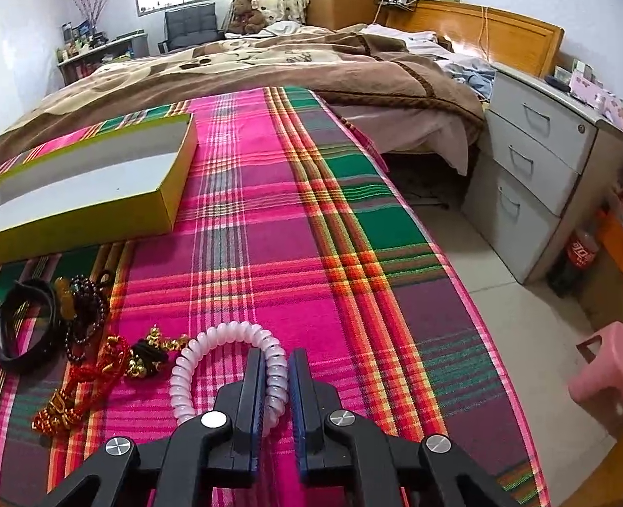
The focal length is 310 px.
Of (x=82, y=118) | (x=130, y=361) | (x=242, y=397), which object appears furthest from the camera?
(x=82, y=118)

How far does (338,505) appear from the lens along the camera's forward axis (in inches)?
3.29

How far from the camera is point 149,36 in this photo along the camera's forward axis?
2.031 m

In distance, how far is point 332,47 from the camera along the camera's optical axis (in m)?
1.100

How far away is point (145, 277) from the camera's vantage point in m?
0.158

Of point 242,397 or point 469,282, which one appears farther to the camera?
point 469,282

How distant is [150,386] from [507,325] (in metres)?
0.887

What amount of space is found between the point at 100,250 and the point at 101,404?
111 mm

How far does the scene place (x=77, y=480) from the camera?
0.037 meters

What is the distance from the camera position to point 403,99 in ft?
2.406

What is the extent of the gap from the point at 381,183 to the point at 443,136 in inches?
28.02

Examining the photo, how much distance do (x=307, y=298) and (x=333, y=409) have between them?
0.076 meters

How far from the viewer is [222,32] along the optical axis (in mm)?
2100

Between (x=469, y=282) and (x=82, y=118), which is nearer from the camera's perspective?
(x=82, y=118)

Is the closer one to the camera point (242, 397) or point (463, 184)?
point (242, 397)

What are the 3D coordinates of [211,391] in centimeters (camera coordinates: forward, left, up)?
(11.5, 4.0, -5.7)

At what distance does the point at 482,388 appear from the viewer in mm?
116

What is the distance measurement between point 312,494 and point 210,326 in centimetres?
8.8

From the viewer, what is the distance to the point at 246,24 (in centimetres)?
208.3

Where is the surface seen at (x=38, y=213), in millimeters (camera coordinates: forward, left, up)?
(209, 256, 46)

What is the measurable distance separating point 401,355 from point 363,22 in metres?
2.401

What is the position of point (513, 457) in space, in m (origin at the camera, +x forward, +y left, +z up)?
(0.091, -0.091, -0.082)

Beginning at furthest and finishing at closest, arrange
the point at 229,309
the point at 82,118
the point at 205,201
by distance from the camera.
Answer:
the point at 82,118
the point at 205,201
the point at 229,309
